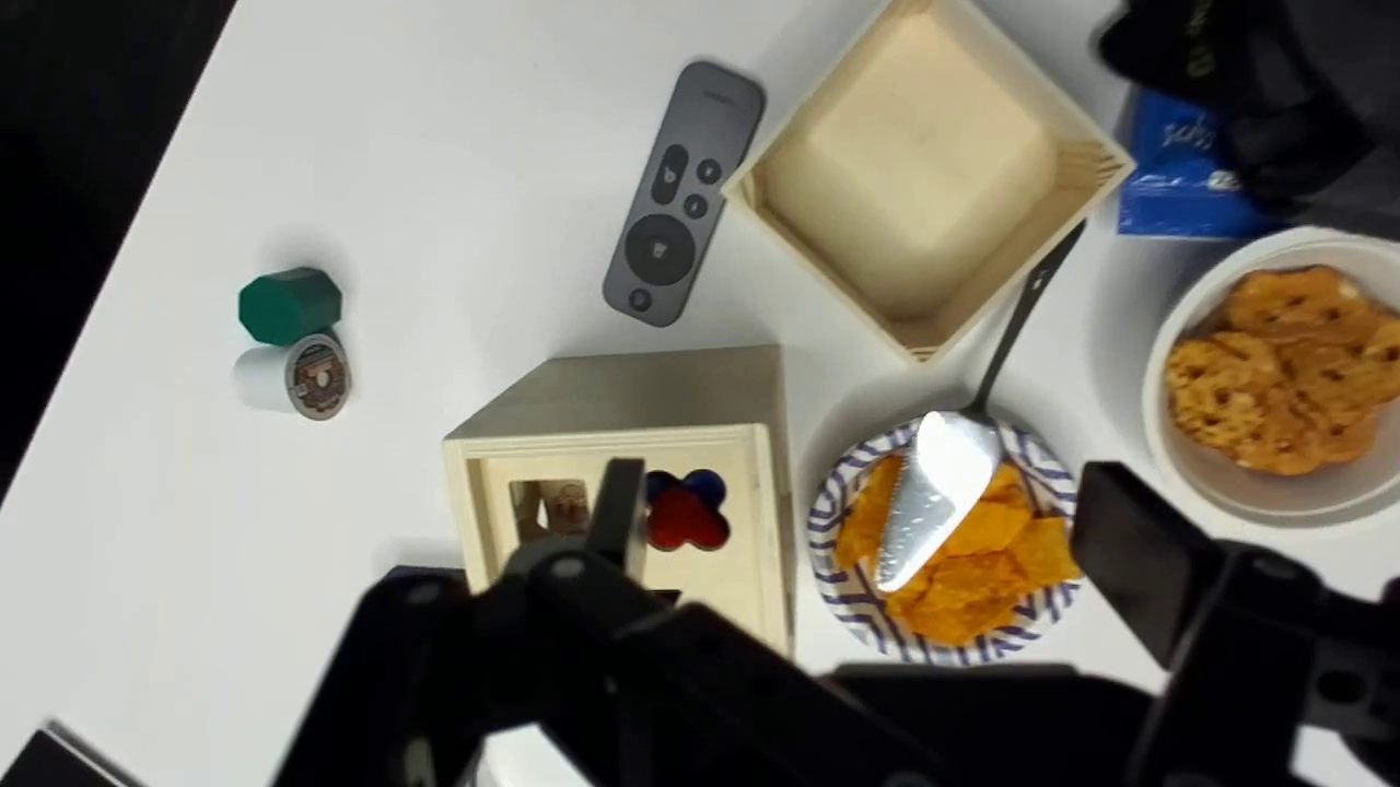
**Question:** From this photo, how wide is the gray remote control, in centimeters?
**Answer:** 4.5

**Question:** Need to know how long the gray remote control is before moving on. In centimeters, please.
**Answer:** 14.0

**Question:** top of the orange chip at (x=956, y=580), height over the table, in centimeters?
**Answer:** 2.7

